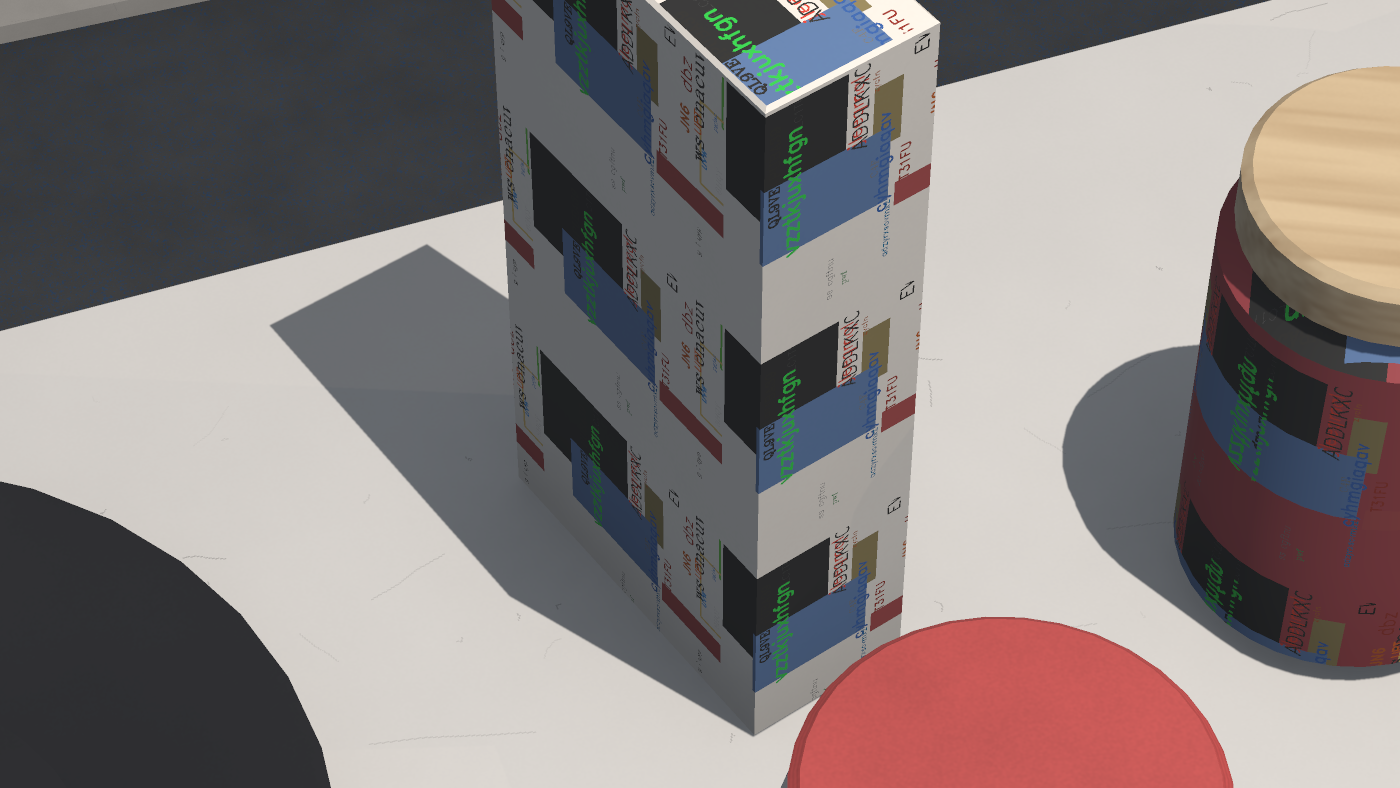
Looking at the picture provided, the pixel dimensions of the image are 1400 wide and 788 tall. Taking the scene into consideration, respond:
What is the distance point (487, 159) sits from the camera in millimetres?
2119

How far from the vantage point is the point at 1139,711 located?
628 millimetres

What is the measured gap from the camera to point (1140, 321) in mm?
823

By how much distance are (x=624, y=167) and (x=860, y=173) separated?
0.164 ft

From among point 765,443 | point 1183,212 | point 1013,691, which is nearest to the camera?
point 1013,691

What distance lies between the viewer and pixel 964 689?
2.069ft

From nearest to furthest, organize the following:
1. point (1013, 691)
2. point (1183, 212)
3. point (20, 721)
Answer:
point (1013, 691) < point (20, 721) < point (1183, 212)

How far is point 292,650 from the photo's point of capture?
0.765 meters

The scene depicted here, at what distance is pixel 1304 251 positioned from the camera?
68.4 centimetres

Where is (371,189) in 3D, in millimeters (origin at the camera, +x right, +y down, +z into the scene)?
(-183, -114, 2103)

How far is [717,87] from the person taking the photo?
629 millimetres

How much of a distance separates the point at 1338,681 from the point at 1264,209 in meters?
0.117

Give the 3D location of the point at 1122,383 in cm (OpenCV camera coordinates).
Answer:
(9.1, -0.2, 81.2)

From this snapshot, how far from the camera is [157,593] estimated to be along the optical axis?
2.477ft

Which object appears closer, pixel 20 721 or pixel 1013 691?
pixel 1013 691

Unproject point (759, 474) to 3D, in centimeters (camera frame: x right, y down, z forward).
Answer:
(1.1, 1.5, 68.9)

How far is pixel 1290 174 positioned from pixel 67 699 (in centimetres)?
26.0

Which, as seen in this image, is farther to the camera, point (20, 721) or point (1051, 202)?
point (1051, 202)

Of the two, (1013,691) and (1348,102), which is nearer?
(1013,691)

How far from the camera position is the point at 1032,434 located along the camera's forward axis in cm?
80.2

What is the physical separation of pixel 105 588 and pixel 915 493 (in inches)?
6.65

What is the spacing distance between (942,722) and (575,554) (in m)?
0.169

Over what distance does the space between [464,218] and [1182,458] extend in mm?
178
